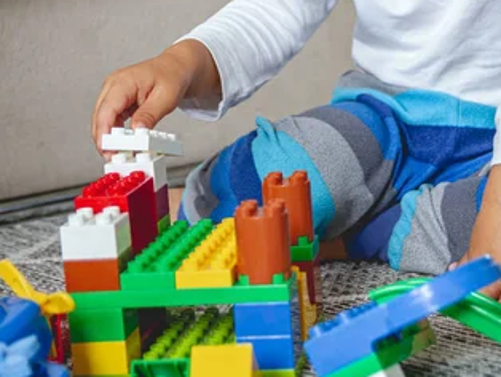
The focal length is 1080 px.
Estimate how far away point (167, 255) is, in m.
0.64
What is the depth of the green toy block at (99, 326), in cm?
62.4
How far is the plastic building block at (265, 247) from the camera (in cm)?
59.8
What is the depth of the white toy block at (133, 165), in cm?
71.0
